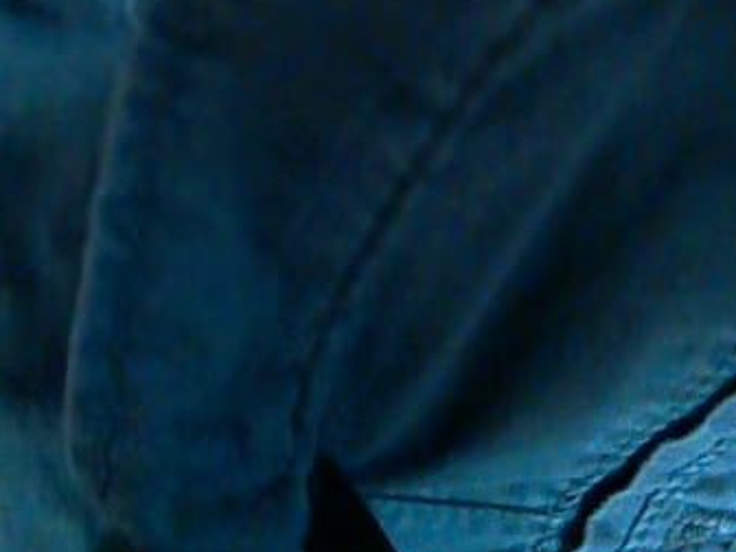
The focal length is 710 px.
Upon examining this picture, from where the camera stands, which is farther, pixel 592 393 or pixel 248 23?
pixel 592 393

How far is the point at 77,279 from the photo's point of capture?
0.09m

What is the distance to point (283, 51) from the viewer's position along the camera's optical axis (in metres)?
0.09

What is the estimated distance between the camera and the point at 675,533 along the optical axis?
6.40 inches

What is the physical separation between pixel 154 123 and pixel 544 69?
58 millimetres

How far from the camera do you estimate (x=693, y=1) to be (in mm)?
112

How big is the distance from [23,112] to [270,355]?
1.85 inches

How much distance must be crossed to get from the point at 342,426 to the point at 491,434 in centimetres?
3.1

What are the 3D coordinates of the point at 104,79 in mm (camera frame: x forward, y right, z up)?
(80, -31, 23)

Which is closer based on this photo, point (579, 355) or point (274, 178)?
point (274, 178)

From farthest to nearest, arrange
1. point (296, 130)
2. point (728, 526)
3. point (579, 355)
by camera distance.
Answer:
point (728, 526)
point (579, 355)
point (296, 130)

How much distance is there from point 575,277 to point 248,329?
2.31 inches

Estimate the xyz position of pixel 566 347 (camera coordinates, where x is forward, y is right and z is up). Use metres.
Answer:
(0.130, 0.034, -0.012)

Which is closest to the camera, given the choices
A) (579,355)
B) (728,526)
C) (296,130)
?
(296,130)

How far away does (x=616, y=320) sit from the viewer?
0.13 meters

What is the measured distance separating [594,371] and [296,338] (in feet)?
0.20

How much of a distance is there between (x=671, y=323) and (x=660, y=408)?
0.02 m

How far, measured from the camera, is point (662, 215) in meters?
0.13

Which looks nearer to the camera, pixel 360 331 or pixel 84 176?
pixel 84 176

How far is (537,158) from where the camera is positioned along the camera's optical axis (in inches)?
4.50

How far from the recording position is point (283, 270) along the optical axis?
10.1 cm

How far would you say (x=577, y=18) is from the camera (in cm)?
10.6

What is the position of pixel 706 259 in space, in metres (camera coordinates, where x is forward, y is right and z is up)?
(0.136, 0.060, 0.003)
